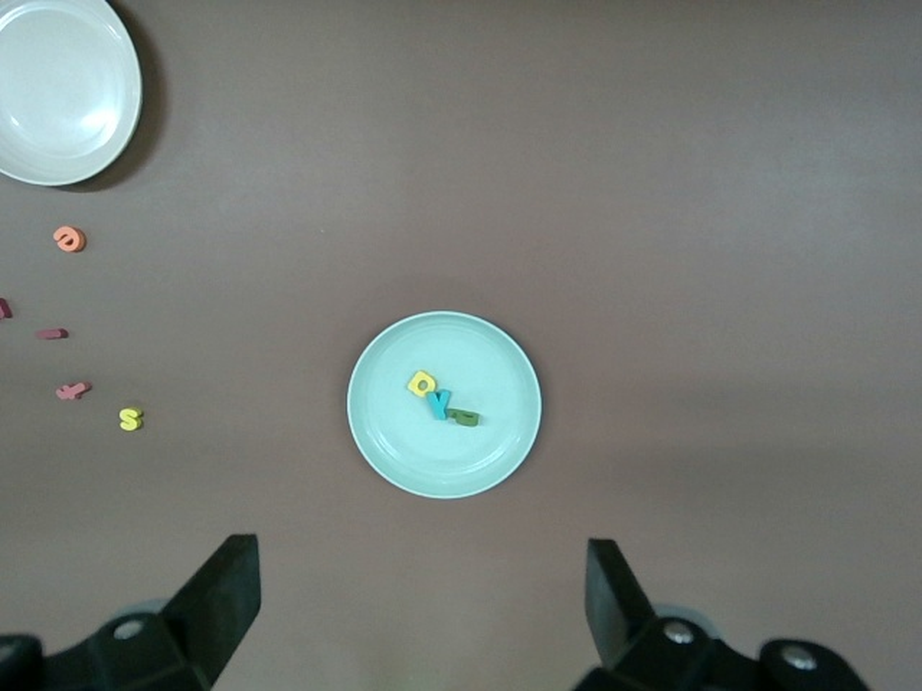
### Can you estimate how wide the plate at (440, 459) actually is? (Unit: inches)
7.9 in.

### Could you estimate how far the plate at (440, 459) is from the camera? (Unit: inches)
23.8 in.

